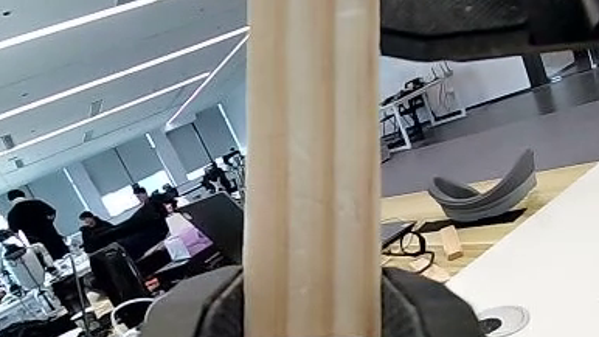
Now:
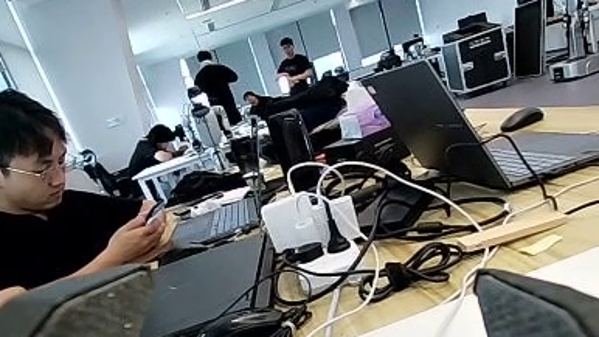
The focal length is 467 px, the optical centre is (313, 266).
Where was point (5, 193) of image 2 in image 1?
out of view
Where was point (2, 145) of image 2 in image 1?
out of view
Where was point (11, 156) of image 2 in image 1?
out of view
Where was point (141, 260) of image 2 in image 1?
out of view
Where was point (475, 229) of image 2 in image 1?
hidden
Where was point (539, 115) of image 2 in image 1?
hidden
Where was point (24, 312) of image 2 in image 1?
on the gripper
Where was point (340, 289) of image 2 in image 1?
out of view
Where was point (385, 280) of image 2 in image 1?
out of view
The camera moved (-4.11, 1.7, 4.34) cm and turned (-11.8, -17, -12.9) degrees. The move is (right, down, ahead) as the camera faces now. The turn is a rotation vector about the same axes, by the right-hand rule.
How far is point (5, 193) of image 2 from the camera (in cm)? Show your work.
Same point in image 1: out of view, so can't triangulate
Depth ~ 109.3 cm
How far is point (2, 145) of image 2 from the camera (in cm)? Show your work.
Same point in image 1: out of view, so can't triangulate
Depth ~ 103.4 cm
